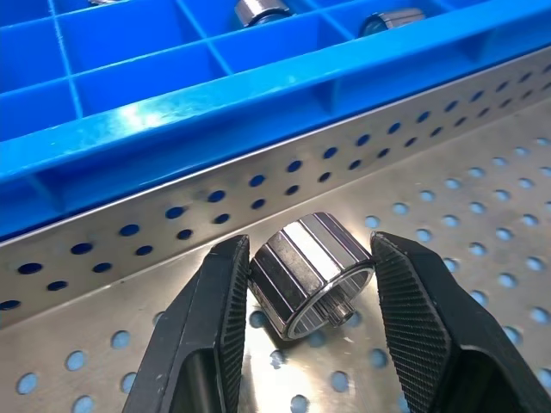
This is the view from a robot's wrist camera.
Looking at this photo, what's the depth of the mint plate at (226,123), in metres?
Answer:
Mint plate not visible.
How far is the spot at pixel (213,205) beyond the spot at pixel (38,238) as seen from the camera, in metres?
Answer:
0.027 meters.
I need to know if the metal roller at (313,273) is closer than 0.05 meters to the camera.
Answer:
No.
